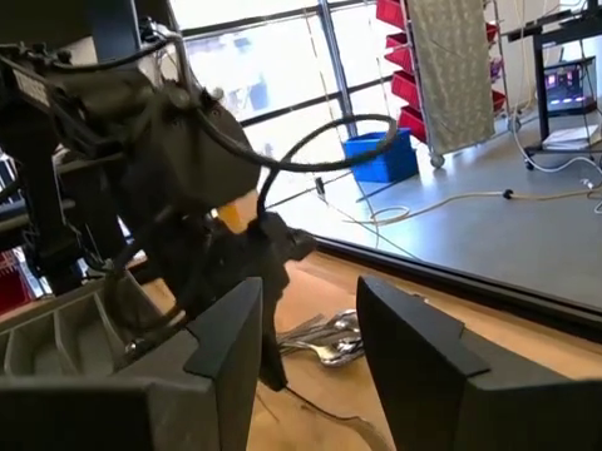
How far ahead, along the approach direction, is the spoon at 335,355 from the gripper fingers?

Roughly 23 centimeters ahead of the tips.

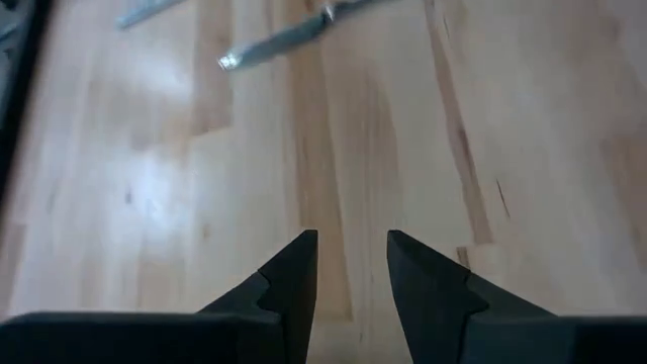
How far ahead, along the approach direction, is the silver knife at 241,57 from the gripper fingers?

Roughly 22 centimeters ahead of the tips.

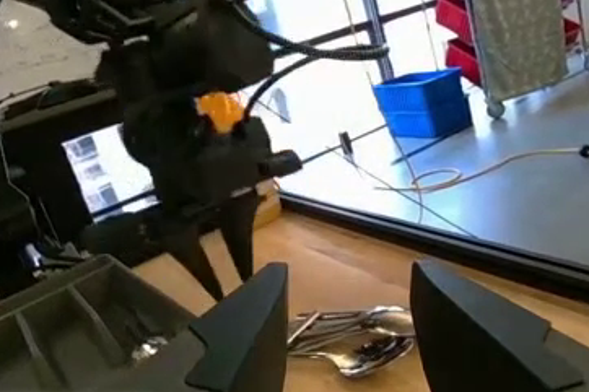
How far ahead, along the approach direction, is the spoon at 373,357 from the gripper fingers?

Roughly 23 centimeters ahead of the tips.

